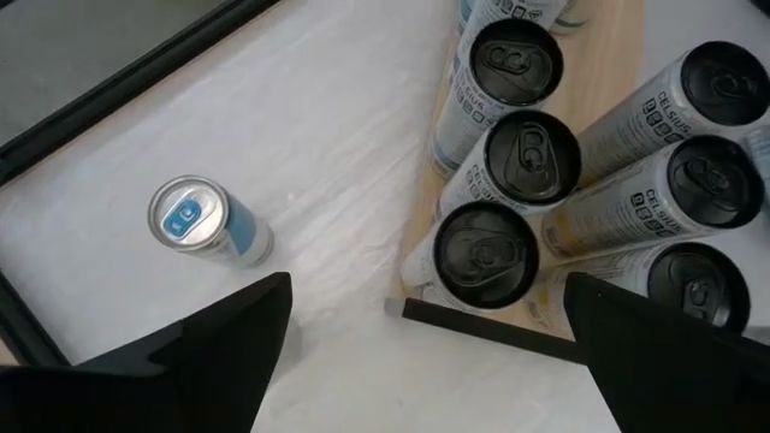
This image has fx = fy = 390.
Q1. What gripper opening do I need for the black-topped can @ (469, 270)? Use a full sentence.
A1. The true width of the black-topped can @ (469, 270) is 2.1 in.

